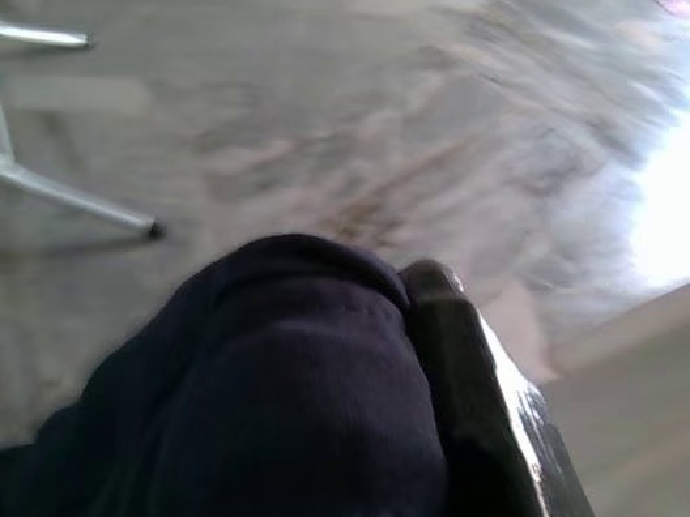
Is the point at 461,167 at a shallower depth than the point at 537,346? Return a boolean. false
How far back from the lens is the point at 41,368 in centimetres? 76.1
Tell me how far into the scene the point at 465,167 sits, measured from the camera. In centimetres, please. 112.9
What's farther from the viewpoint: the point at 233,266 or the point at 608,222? point at 608,222
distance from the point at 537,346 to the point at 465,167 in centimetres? 41.4
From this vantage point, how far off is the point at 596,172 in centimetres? 121.2
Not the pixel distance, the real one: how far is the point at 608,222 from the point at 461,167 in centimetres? 32.8
